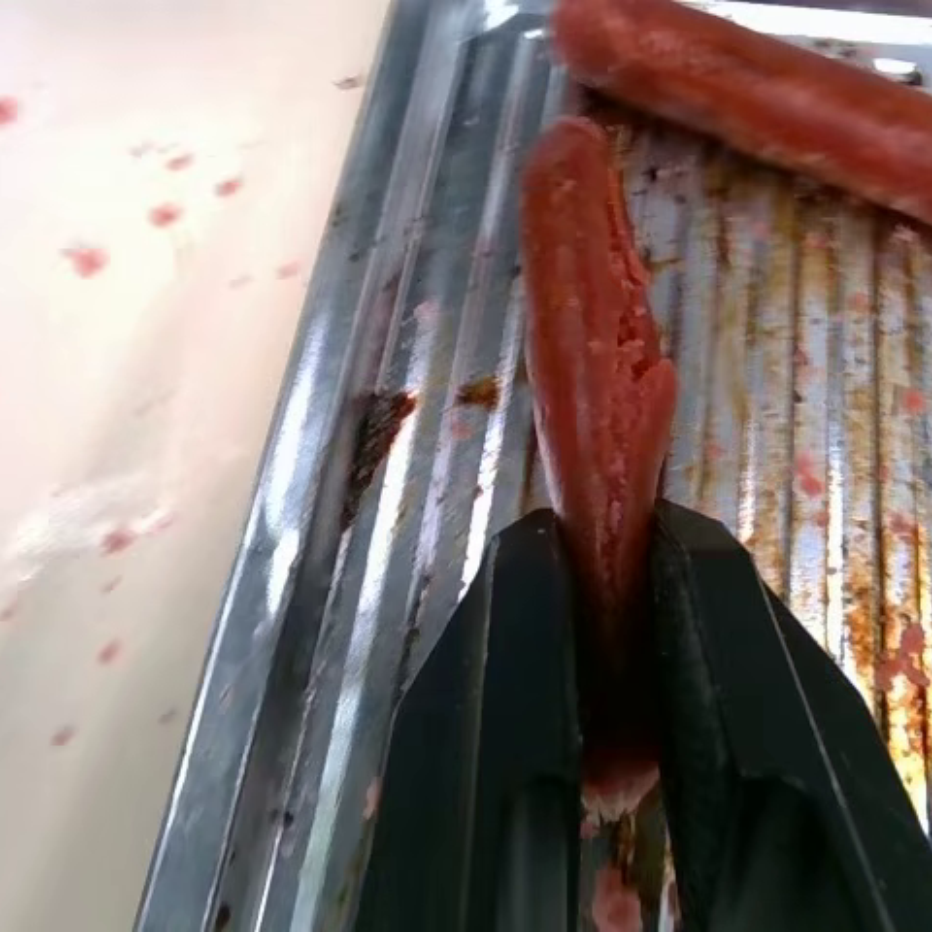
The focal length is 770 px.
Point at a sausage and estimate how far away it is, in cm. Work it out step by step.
Location: (600, 373)
Edges: (538, 430), (672, 411)
Size in the image = √((672 - 538)² + (430 - 411)²) = 135 px
Physical size ≈ 1.7 cm
Distance from the camera = focal length · physical size / size in the image = 770 · 1.7 / 135 = 9.7 cm
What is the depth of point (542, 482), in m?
0.109
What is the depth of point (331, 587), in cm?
10.6
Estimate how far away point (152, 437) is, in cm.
11.6
